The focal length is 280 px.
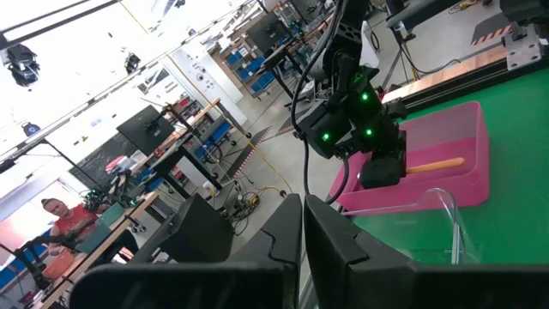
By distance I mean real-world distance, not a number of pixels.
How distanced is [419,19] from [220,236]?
2.313m

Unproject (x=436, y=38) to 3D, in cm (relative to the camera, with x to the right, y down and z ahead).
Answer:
(184.6, -137.7, 318.9)

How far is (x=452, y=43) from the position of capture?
9.289ft

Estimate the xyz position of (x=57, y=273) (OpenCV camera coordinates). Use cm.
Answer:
(-189.8, 100.4, 237.2)

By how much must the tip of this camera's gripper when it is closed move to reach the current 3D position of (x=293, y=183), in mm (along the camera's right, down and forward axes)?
(159, 243, 2681)

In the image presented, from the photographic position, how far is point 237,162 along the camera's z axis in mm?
4414

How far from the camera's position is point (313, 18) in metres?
4.849

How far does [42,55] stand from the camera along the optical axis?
368.2cm

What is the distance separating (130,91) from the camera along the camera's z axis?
4.731 m

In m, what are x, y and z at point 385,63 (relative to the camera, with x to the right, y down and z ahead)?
(1.383, -1.196, 3.519)

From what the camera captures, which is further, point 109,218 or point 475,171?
point 109,218

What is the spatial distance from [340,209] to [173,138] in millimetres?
3260

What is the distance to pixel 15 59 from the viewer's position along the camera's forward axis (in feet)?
10.663

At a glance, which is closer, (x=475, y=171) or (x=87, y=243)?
(x=475, y=171)

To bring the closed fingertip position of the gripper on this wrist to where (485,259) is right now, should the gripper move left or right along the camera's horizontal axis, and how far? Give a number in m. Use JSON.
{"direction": "right", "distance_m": 0.240}

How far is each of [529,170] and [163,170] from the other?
127.22 inches

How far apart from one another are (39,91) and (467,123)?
16.125ft

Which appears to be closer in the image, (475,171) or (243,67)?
(475,171)

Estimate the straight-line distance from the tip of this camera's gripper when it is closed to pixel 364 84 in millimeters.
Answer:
345

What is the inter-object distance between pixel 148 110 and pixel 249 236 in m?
1.847

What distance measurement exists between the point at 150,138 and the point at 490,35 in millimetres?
3427

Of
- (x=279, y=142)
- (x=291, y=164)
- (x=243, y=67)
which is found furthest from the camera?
(x=243, y=67)

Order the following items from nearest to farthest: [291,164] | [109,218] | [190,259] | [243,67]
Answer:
[190,259]
[109,218]
[291,164]
[243,67]

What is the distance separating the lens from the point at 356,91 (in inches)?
15.98

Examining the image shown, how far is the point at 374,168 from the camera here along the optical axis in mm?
431

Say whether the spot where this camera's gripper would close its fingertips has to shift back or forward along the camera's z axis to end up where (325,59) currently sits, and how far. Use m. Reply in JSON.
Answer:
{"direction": "forward", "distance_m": 0.280}

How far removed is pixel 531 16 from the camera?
49.5 centimetres
